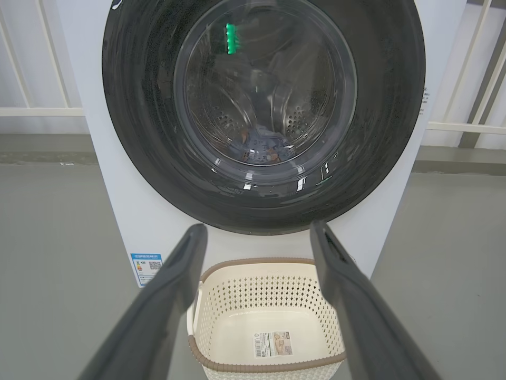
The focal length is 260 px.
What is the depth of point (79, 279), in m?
0.620
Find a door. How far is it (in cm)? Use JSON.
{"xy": [382, 132], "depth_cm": 39.7}
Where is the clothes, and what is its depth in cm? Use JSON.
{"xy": [259, 148], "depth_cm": 46.1}
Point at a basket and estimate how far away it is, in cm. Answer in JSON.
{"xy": [266, 285], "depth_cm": 56.2}
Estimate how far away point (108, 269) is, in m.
0.651
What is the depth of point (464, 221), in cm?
89.2
